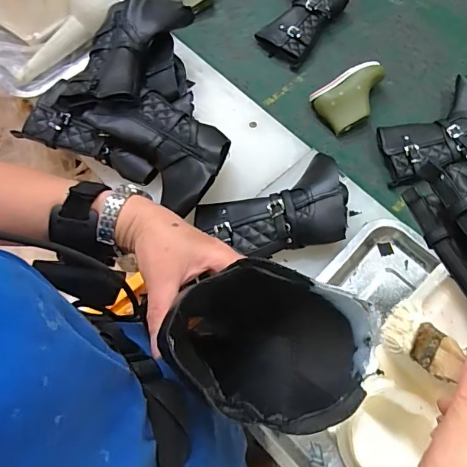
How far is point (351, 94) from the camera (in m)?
0.671
